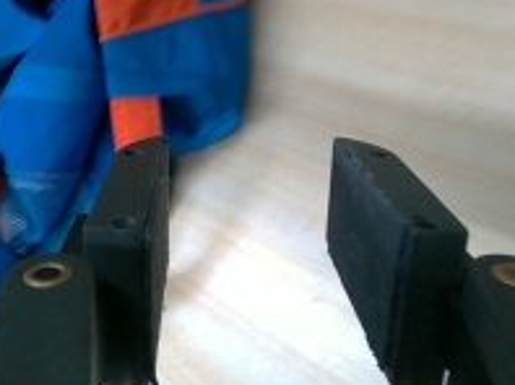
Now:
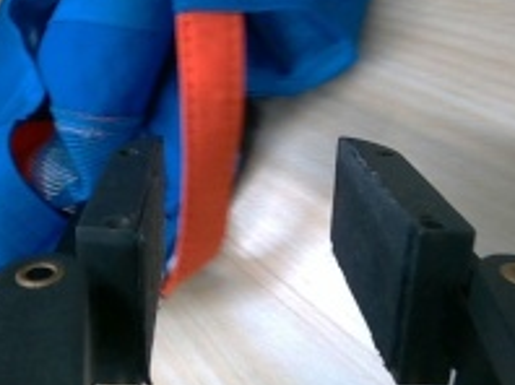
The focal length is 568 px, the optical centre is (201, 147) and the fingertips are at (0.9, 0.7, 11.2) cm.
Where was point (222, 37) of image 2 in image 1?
[144, 113]
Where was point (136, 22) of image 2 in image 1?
[75, 98]
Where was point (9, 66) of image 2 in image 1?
out of view
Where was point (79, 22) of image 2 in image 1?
[28, 98]
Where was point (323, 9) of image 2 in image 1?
[214, 91]
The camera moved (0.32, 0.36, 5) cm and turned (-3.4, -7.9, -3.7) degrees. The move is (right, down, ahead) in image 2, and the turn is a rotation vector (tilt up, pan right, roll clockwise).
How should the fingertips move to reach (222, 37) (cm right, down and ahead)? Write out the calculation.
Same point in image 1: (144, 113)
Lens distortion: small
Corrected for the turn = (144, 113) rotated by (3.4, 7.9, 3.7) degrees = (226, 78)
Parallax in y = 78 - 37 = 41 px
Pixels from centre = 78 - 147 = -69 px
Depth = (focal length * move down - pixels from centre * move ahead) / parallax = (568 * 0.36 - (-69) * 5) / 41 = (204.48 - (-345)) / 41 = 549.48 / 41 = 13.4 cm
Right of the camera = (x - centre x) * depth / focal length = (222 - 201) * 13.4 / 568 = 0.5 cm
Down from the camera = (y - centre y) * depth / focal length = (37 - 147) * 13.4 / 568 = -2.6 cm
Offset = (right, down, depth) - fingertips = (0.5, -2.6, 13.4) - (0.9, 0.7, 11.2) = (-0.4, -3.3, 2.2) cm
Between the fingers? no
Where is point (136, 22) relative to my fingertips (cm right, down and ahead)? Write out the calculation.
Same point in image 1: (75, 98)
Lens distortion: small
Corrected for the turn = (75, 98) rotated by (3.4, 7.9, 3.7) degrees = (159, 60)
Parallax in y = 60 - 22 = 38 px
Pixels from centre = 60 - 147 = -87 px
Depth = (focal length * move down - pixels from centre * move ahead) / parallax = (568 * 0.36 - (-87) * 5) / 38 = (204.48 - (-435)) / 38 = 639.48 / 38 = 16.8 cm
Right of the camera = (x - centre x) * depth / focal length = (136 - 201) * 16.8 / 568 = -1.9 cm
Down from the camera = (y - centre y) * depth / focal length = (22 - 147) * 16.8 / 568 = -3.7 cm
Offset = (right, down, depth) - fingertips = (-1.9, -3.7, 16.8) - (0.9, 0.7, 11.2) = (-2.8, -4.4, 5.6) cm
Between the fingers? no
